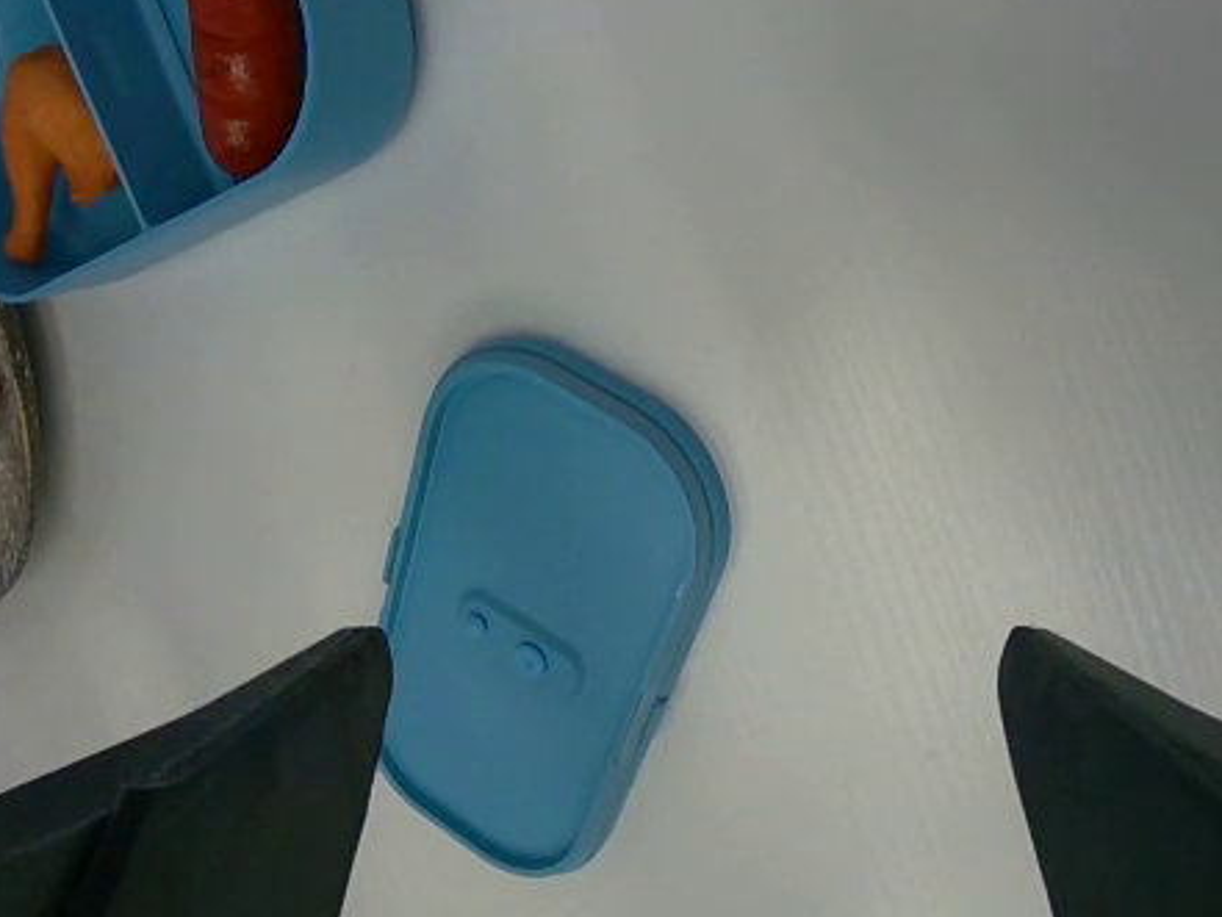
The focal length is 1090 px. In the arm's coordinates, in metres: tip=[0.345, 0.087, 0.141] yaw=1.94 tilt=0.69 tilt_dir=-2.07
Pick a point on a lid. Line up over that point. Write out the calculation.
Lid: pixel (561, 544)
Where the gripper would land: (953, 420)
Offset right in the image: about -0.109 m
Offset up in the image: about -0.049 m
Image right, in the arm's axes = (cos(yaw), sin(yaw)) = (cos(1.94), sin(1.94)) = (-0.361, 0.933)
Image up, in the arm's axes = (-sin(yaw), cos(yaw)) = (-0.933, -0.361)
Move = offset right * image right + offset up * image up = -0.109 * (-0.361, 0.933) + (-0.049) * (-0.933, -0.361) = (0.085, -0.084) m
Goal = tip + move = (0.345, 0.087) + (0.085, -0.084) = (0.430, 0.003) m
Length of the move = sqrt(0.085^2 + (-0.084)^2) = 0.120 m
Lined up to begin with (within 0.02 m)? 0.120 >= 0.02, so no
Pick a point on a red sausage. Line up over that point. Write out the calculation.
Red sausage: pixel (245, 23)
Where the gripper would land: (953, 420)
Offset right in the image: about -0.182 m
Offset up in the image: about 0.091 m
Image right, in the arm's axes = (cos(yaw), sin(yaw)) = (cos(1.94), sin(1.94)) = (-0.361, 0.933)
Image up, in the arm's axes = (-sin(yaw), cos(yaw)) = (-0.933, -0.361)
Move = offset right * image right + offset up * image up = -0.182 * (-0.361, 0.933) + 0.091 * (-0.933, -0.361) = (-0.019, -0.203) m
Goal = tip + move = (0.345, 0.087) + (-0.019, -0.203) = (0.326, -0.116) m
Length of the move = sqrt((-0.019)^2 + (-0.203)^2) = 0.204 m
Lined up to begin with (within 0.02 m)? 0.204 >= 0.02, so no
